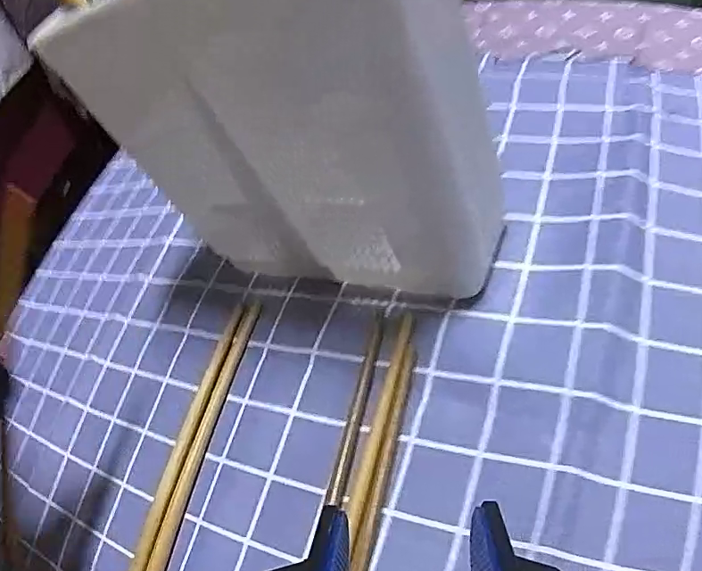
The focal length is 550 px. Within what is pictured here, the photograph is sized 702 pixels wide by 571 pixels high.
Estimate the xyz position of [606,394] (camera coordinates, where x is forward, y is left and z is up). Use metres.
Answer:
(0.175, -0.089, -0.036)

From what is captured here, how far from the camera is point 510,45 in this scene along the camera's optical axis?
32.7cm

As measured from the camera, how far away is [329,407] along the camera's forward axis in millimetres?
215

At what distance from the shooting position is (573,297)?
0.202 meters

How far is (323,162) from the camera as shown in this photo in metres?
0.177

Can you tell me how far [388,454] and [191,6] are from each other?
161 mm

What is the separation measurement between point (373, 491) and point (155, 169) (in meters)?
0.157

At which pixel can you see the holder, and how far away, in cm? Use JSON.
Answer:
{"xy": [301, 97], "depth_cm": 15.3}

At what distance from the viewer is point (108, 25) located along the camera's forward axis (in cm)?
14.7

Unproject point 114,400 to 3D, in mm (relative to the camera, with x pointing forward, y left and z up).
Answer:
(269, 127, -56)

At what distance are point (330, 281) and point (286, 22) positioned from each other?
0.141m

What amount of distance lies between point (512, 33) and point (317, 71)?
254 mm

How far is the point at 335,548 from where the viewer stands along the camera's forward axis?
0.321 ft

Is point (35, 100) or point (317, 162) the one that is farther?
point (35, 100)

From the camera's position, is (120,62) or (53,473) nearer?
(120,62)

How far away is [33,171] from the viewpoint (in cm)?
123.7

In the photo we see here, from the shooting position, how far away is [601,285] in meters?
0.201
